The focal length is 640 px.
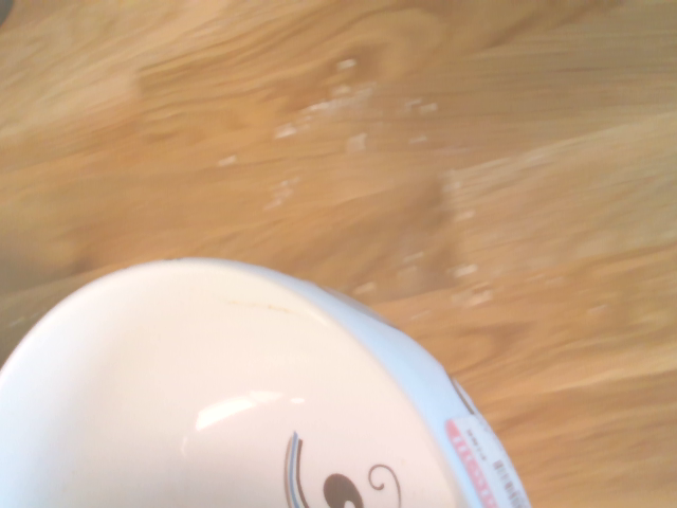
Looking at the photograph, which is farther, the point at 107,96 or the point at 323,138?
the point at 107,96

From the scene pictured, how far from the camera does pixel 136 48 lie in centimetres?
34.2

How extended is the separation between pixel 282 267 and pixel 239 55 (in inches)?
4.36

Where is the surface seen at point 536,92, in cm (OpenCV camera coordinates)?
(8.5, -6.7, 28.0)

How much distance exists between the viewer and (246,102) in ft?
1.05

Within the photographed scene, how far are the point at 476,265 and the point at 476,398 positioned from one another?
56 mm

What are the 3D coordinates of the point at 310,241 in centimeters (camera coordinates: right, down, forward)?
(-1.4, -0.3, 30.0)

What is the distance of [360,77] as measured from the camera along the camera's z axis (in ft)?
1.00

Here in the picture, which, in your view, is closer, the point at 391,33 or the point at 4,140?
the point at 391,33

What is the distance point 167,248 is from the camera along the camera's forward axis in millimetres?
321

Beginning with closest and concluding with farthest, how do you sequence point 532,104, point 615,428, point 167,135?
point 615,428 < point 532,104 < point 167,135

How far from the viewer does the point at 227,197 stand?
12.40 inches

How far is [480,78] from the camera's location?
28.7 centimetres

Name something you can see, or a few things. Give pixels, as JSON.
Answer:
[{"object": "bowl", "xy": [244, 393]}]

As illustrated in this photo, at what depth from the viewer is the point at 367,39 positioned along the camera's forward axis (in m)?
0.31

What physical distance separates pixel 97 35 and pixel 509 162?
23.0cm

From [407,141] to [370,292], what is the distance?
0.233ft

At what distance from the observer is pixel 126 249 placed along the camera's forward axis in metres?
0.33
